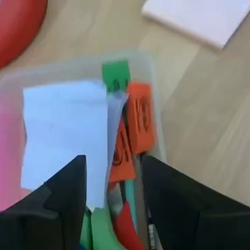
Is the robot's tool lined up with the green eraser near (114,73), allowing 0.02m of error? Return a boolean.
False
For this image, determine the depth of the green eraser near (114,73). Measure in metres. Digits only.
0.164
